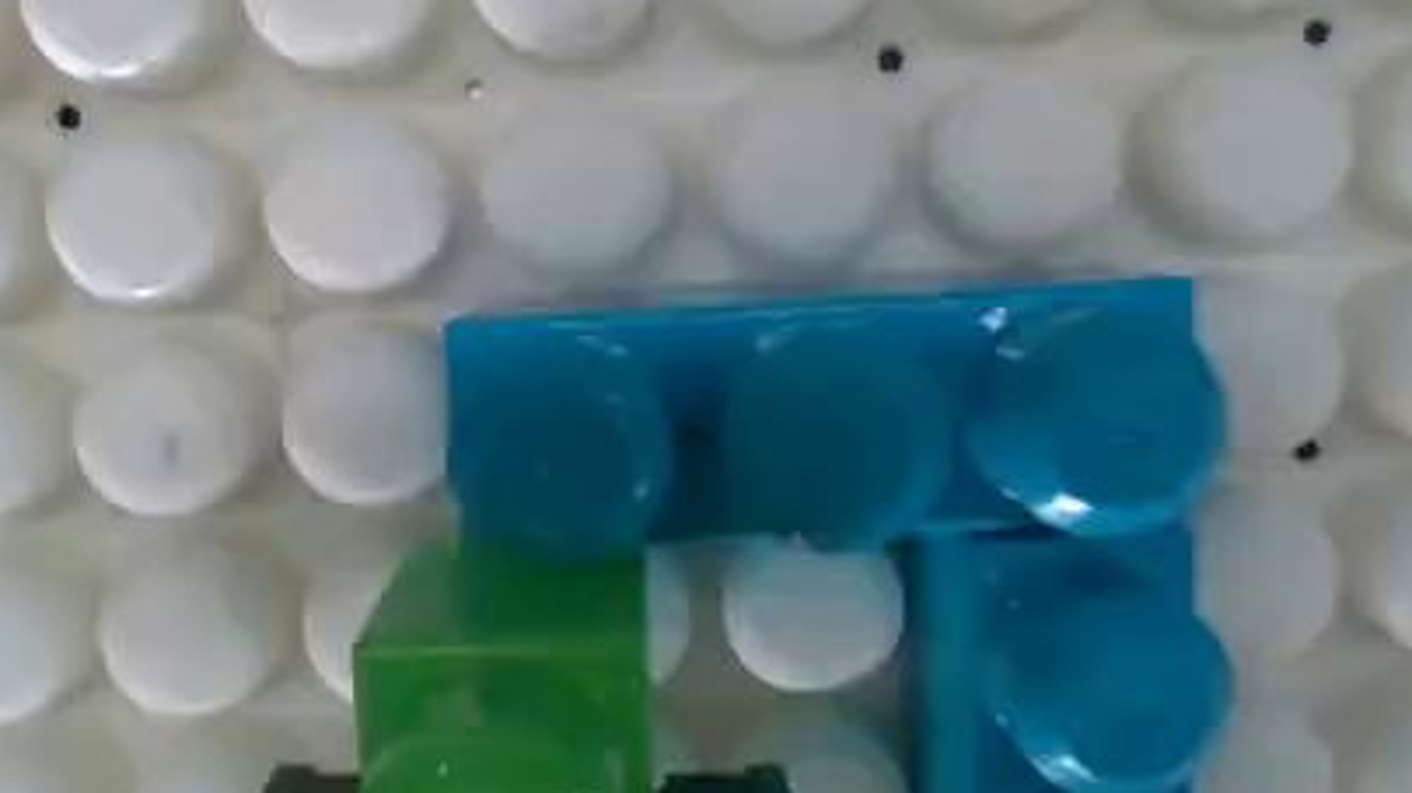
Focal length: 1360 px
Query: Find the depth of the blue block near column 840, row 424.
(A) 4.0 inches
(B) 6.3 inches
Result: (B)
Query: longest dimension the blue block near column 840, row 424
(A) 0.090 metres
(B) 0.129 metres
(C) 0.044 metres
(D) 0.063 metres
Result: (A)
